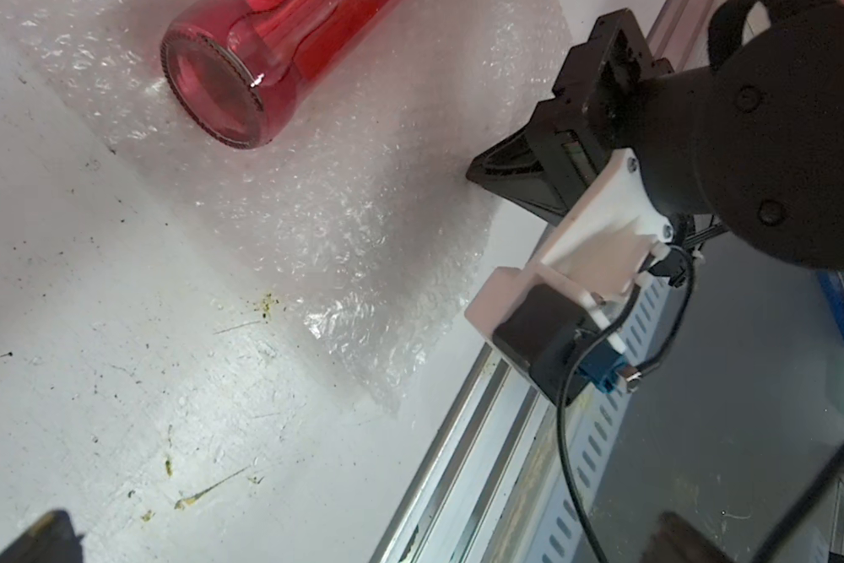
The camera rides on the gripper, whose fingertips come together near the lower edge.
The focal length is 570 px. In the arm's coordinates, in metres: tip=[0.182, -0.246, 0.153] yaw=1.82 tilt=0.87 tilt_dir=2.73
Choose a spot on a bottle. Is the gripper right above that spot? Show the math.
Bottle: at (250, 47)
Going straight down, the gripper lands at: (126, 431)
Offset right in the picture ~ 0.025 m
Offset up in the picture ~ 0.132 m
Picture right, in the arm's axes = (cos(yaw), sin(yaw)) = (cos(1.82), sin(1.82)) = (-0.247, 0.969)
Picture up, in the arm's axes = (-sin(yaw), cos(yaw)) = (-0.969, -0.247)
Move = offset right * picture right + offset up * picture up = 0.025 * (-0.247, 0.969) + 0.132 * (-0.969, -0.247) = (-0.134, -0.008) m
Goal = tip + move = (0.182, -0.246) + (-0.134, -0.008) = (0.048, -0.254) m
Length of the move = sqrt((-0.134)**2 + (-0.008)**2) = 0.134 m
Lined up (within 0.02 m)? 0.134 >= 0.02, so no
